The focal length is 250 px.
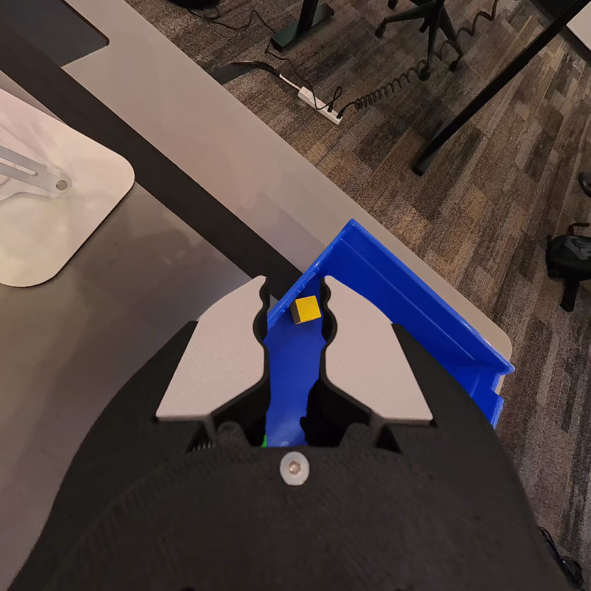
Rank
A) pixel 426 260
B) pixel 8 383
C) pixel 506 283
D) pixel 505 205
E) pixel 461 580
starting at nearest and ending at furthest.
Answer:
pixel 461 580, pixel 8 383, pixel 426 260, pixel 506 283, pixel 505 205

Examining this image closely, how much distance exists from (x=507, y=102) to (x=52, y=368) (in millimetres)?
3000

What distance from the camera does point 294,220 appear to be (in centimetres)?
32.4

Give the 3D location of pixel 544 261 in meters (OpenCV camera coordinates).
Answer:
(1.631, -0.222, 1.621)

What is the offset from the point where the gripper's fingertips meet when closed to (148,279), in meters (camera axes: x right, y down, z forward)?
(-0.152, -0.008, 0.113)

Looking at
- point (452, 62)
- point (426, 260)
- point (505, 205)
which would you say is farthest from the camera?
point (452, 62)

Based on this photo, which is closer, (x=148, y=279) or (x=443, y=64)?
(x=148, y=279)

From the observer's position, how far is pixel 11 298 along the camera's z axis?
0.222 metres

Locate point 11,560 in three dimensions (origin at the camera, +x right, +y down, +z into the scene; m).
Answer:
(-0.212, 0.199, 0.186)

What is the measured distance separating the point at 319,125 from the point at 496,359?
4.833 ft

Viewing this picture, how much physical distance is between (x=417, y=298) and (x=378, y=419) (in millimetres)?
205

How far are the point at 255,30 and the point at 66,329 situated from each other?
6.089ft

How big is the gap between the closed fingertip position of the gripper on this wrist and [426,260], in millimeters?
1393

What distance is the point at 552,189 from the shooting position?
1844mm

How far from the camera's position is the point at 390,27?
1.721 m

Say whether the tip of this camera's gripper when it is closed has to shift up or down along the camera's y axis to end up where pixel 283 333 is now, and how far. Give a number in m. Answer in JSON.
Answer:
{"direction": "down", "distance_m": 0.052}

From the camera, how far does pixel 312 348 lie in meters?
0.289

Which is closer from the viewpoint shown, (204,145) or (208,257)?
(208,257)

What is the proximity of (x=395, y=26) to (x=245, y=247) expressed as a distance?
245.7 centimetres

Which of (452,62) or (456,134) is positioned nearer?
(456,134)

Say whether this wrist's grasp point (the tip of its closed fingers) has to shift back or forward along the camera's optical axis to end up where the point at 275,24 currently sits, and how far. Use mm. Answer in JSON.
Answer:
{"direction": "forward", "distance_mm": 1266}

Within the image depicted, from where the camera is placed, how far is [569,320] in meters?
1.551

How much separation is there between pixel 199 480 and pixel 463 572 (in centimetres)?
4.6

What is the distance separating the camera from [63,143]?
0.856 ft

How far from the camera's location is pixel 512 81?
6.690ft

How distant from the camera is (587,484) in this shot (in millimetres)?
1291

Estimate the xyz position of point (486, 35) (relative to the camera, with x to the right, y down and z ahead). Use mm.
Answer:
(1607, -2191, 2090)
